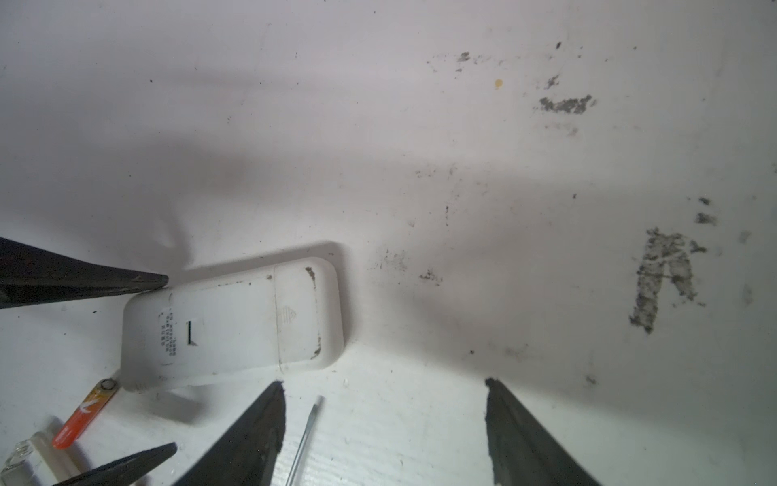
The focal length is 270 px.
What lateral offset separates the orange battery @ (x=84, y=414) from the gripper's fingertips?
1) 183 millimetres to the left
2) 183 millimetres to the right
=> 1)
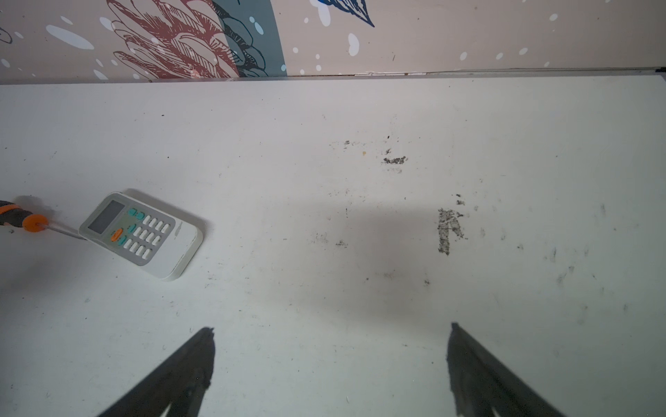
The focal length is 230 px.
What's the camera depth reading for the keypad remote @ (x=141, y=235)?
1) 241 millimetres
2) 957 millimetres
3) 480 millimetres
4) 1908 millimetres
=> 1)
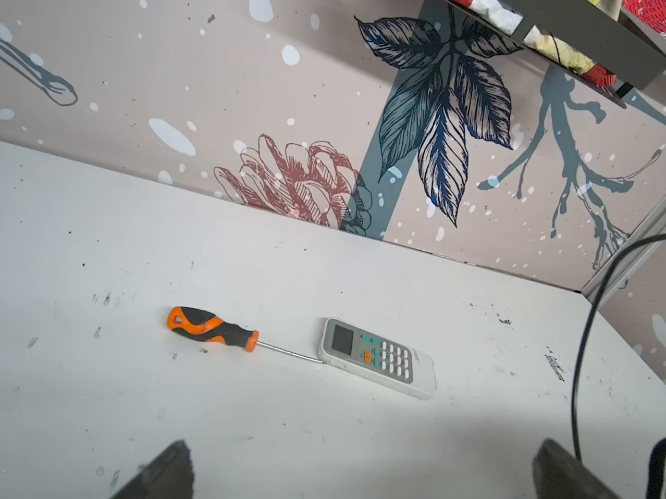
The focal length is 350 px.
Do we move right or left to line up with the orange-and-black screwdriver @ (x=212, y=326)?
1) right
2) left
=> 2)
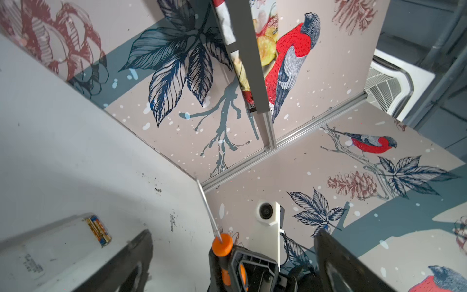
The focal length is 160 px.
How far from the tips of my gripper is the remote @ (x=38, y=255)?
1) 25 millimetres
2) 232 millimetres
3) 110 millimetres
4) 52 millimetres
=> 2)
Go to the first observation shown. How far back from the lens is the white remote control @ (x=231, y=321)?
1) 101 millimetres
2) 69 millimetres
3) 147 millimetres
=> 3)
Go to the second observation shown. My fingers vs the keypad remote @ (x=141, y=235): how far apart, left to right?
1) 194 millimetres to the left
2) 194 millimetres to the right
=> 1)
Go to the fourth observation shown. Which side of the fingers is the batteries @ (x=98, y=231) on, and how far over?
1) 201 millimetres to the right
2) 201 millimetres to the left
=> 2)
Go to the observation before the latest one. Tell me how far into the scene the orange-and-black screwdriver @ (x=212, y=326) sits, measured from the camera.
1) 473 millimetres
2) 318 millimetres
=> 2)
